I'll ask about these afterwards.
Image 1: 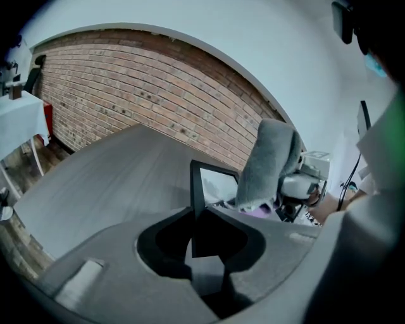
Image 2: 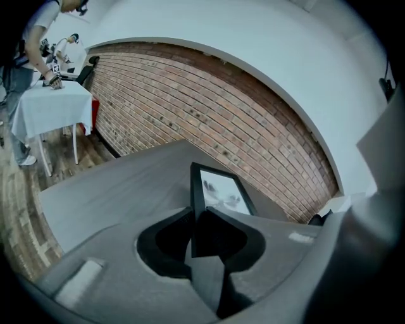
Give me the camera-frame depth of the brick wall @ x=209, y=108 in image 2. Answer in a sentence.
The camera is separated from the brick wall @ x=209, y=108 in image 2 by 67.2cm.
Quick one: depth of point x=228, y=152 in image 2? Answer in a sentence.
The range from the camera to point x=228, y=152 in image 2 is 74.0cm.
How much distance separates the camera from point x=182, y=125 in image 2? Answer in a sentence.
The camera depth at point x=182, y=125 in image 2 is 75.5cm.
